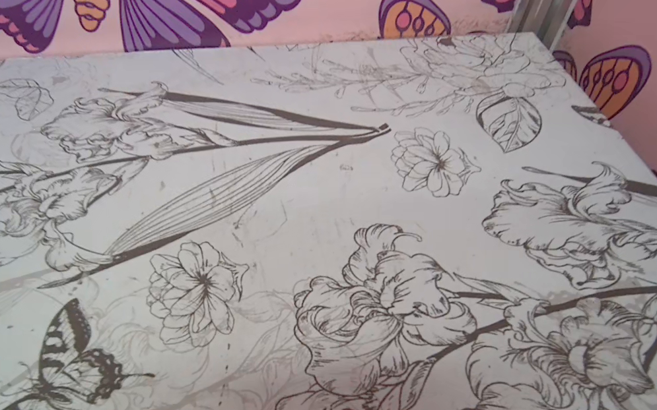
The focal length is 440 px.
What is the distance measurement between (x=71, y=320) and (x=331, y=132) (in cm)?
21.1

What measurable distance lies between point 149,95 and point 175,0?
0.348 feet

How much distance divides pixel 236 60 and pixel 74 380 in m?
0.282

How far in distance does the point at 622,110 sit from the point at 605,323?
0.732 ft

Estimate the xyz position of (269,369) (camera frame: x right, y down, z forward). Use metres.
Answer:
(-0.029, 0.074, 0.205)

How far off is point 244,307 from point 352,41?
319 mm

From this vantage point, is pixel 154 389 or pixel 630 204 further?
pixel 630 204

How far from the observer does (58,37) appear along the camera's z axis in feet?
1.317

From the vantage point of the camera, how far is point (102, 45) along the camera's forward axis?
41.6cm

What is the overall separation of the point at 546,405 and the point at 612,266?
97 millimetres

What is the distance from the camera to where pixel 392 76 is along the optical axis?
39.1 cm

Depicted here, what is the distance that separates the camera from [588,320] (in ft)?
0.797

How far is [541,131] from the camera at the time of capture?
35.2 centimetres

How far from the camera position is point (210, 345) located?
8.28 inches

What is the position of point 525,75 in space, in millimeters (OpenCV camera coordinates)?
(155, -95, 402)

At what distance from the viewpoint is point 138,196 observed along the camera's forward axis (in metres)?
0.276

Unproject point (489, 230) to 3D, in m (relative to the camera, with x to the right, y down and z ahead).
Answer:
(0.092, 0.016, 0.280)

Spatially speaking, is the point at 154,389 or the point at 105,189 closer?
the point at 154,389

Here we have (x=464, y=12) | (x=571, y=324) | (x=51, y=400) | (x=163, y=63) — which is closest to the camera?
(x=51, y=400)

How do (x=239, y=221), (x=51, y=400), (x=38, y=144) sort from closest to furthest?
(x=51, y=400), (x=239, y=221), (x=38, y=144)

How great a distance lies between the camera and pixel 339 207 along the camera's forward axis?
0.284 meters

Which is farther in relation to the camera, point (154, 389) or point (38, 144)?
point (38, 144)

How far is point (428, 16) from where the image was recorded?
471 mm
